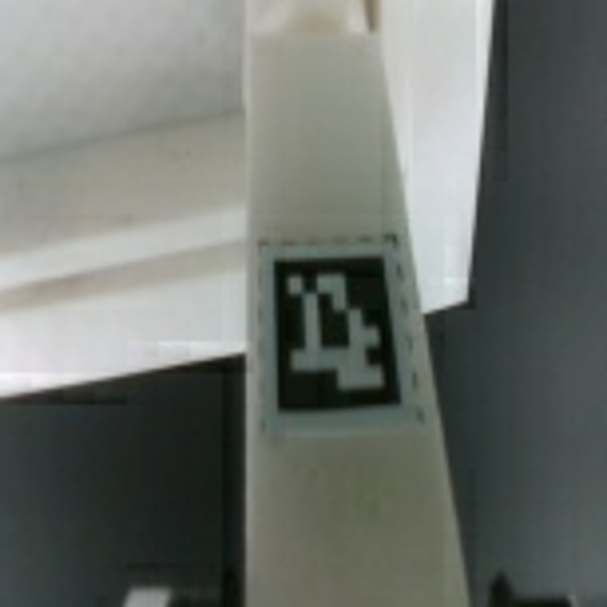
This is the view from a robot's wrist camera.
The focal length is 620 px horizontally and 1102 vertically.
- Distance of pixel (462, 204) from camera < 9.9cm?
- Nope.
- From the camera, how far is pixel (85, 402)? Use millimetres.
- Roughly 251mm.
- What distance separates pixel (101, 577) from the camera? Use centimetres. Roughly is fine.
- It's 30cm away.
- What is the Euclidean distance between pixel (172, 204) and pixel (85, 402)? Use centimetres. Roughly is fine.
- I'd say 9cm.
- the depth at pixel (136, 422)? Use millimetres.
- 257mm or so.
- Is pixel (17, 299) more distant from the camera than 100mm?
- Yep.
